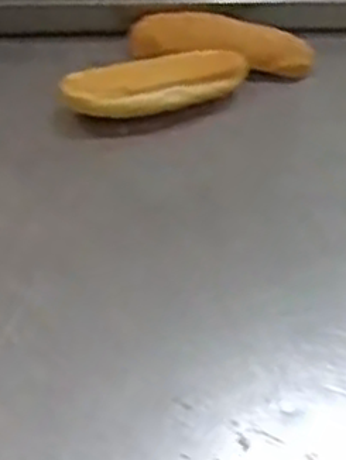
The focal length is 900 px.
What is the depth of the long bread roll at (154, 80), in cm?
84.3
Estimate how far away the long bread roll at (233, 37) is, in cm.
88.6
